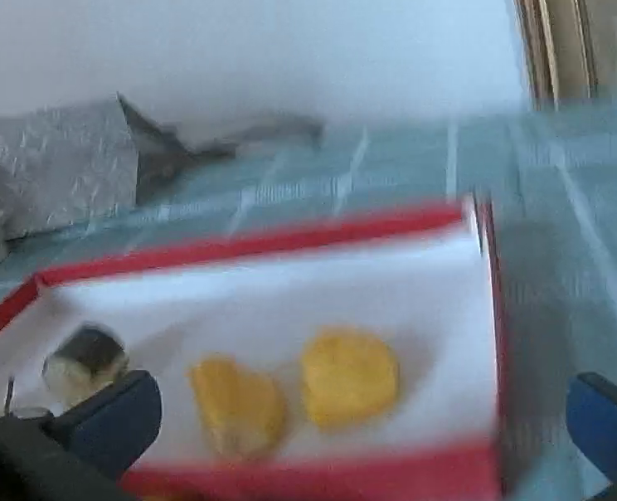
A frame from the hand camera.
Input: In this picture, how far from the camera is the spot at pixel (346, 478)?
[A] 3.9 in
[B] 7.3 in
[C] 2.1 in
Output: B
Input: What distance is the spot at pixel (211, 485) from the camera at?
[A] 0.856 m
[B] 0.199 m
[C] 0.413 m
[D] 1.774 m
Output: B
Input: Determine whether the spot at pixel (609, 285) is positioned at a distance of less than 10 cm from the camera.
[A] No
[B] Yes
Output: A
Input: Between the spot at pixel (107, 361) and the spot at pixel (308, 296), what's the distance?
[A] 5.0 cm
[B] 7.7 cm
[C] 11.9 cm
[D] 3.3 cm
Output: C
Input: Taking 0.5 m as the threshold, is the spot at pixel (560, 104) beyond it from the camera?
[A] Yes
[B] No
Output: A
